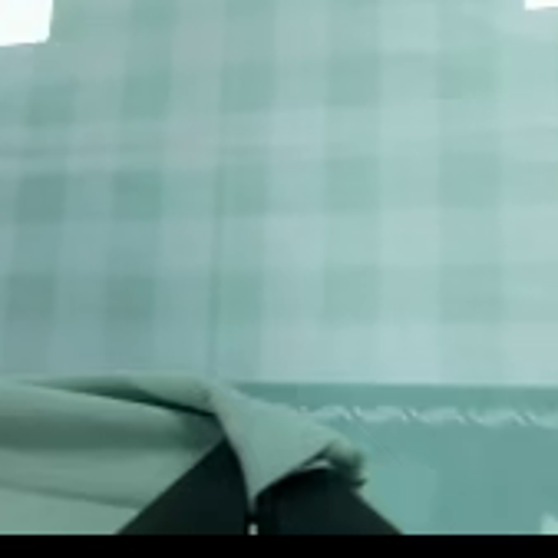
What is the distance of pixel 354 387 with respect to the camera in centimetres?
49.4

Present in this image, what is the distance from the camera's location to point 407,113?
546 millimetres

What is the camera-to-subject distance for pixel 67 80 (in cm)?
59.8

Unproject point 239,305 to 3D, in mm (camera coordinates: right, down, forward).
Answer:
(-28, 19, 528)

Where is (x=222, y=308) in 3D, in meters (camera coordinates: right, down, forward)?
(-0.039, 0.021, 0.529)

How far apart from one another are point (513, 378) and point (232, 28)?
333 mm

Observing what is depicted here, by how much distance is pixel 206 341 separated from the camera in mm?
524

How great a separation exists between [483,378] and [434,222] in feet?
0.359

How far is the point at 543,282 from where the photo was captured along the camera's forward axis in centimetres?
48.7

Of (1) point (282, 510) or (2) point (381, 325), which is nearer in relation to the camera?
(1) point (282, 510)

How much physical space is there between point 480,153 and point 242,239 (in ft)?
0.568

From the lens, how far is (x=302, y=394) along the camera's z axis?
19.71 inches

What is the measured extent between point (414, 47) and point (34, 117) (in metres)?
0.294

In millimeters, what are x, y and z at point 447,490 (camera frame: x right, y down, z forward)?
(103, 130, 467)

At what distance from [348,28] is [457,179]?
145mm

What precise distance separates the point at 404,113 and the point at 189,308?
0.207 meters

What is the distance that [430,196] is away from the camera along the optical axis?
52.3 cm

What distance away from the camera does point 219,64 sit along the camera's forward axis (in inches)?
23.09

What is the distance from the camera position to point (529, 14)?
0.540 meters

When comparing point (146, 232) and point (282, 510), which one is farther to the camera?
point (146, 232)
